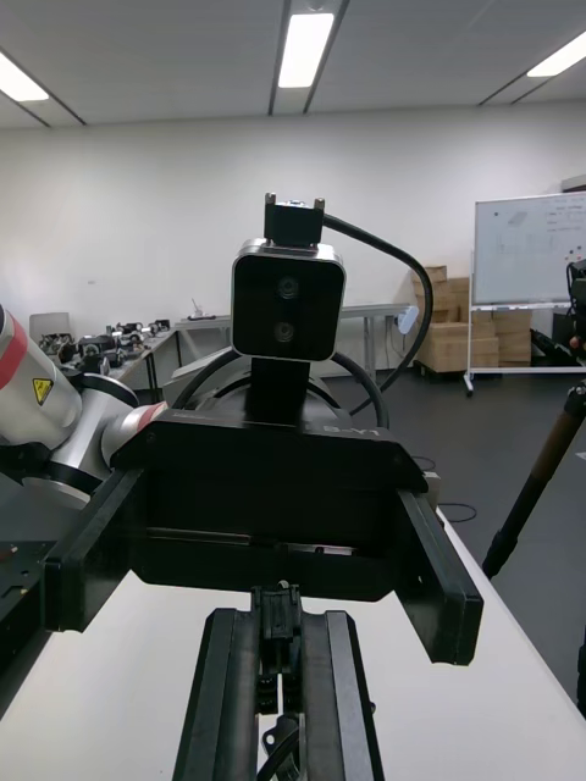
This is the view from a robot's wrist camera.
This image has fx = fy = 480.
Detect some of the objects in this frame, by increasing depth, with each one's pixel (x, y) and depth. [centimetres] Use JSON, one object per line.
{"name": "black tripod", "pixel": [568, 424], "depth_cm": 95.8}
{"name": "whiteboard", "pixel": [524, 248], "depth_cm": 421.6}
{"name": "brown cardboard box", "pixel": [477, 317], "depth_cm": 470.0}
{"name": "brown cardboard box", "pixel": [482, 330], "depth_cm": 471.0}
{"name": "brown cardboard box", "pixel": [484, 350], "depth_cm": 472.7}
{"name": "brown cardboard box", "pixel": [506, 322], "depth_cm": 473.1}
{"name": "brown cardboard box", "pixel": [510, 341], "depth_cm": 477.1}
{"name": "brown cardboard box", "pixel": [507, 355], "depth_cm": 480.7}
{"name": "brown cardboard box", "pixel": [437, 354], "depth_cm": 483.3}
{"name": "brown cardboard box", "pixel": [458, 286], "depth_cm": 484.9}
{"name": "brown cardboard box", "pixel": [462, 299], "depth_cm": 487.0}

